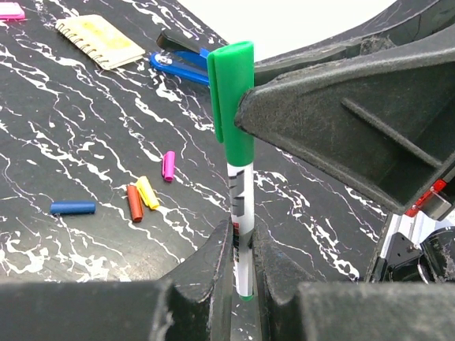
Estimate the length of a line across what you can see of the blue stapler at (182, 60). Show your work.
Actual size ≈ 5.8 cm
Edges: (178, 75), (189, 40)
Size in the image = √((189 - 178)² + (75 - 40)²) = 37 px
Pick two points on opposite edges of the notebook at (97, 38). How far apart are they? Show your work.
Actual size ≈ 10.9 cm
Edges: (70, 17), (127, 62)
Size in the image = √((127 - 70)² + (62 - 17)²) = 73 px
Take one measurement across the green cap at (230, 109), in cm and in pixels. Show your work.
Actual size ≈ 4.0 cm
Edges: (230, 45), (230, 164)
Size in the image = 164 - 45 = 119 px
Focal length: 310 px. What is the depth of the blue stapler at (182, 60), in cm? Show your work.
Depth = focal length × actual size / size in the image = 310 × 5.8 / 37 = 48.6 cm
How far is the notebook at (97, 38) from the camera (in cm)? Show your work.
Depth = focal length × actual size / size in the image = 310 × 10.9 / 73 = 46.3 cm
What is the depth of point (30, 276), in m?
0.28
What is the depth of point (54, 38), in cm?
44.5
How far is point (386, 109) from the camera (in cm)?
11.1
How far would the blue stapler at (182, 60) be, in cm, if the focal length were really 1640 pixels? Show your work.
Depth = focal length × actual size / size in the image = 1640 × 5.8 / 37 = 257.1 cm
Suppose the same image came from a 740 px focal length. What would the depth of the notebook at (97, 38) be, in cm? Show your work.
Depth = focal length × actual size / size in the image = 740 × 10.9 / 73 = 110.5 cm
